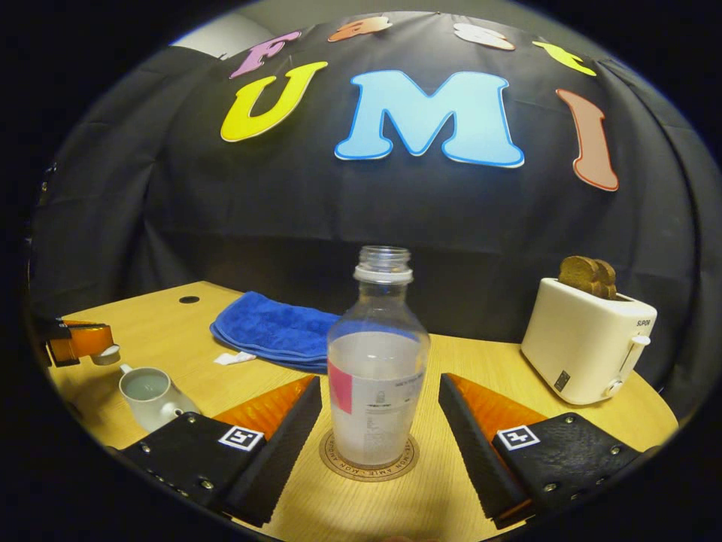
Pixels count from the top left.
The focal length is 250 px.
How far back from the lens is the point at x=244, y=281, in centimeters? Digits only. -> 55.9
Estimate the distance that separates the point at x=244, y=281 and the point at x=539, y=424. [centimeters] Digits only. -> 62.1
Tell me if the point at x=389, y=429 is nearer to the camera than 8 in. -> yep
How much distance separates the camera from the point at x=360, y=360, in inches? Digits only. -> 4.1
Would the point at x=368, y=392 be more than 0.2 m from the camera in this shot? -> nope
